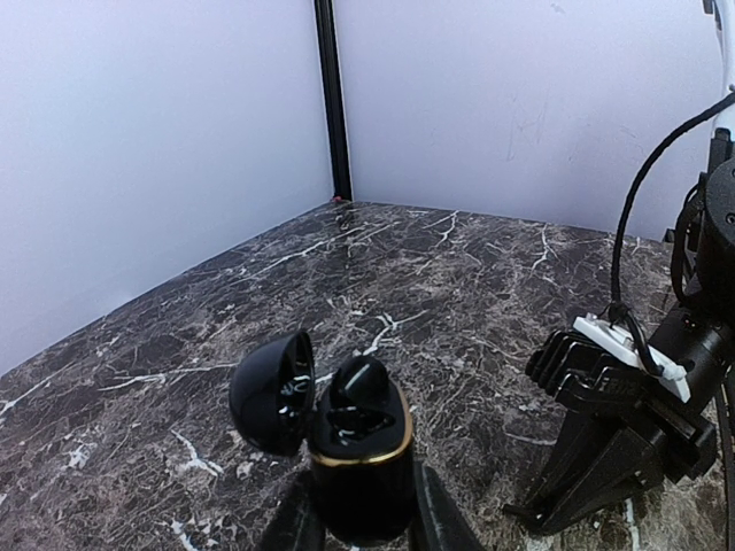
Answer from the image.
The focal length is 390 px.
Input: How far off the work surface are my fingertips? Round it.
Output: 14 centimeters
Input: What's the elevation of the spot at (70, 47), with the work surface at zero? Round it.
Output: 38 centimeters
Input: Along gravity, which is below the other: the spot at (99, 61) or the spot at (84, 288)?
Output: The spot at (84, 288)
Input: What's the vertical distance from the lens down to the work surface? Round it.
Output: 23 centimeters
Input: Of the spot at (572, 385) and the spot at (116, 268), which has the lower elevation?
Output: The spot at (116, 268)
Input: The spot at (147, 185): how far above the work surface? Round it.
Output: 15 centimeters
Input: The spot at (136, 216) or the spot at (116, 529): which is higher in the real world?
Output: The spot at (136, 216)
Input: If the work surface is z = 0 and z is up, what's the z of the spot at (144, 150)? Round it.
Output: 20 centimeters
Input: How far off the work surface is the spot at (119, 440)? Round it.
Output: 0 centimeters
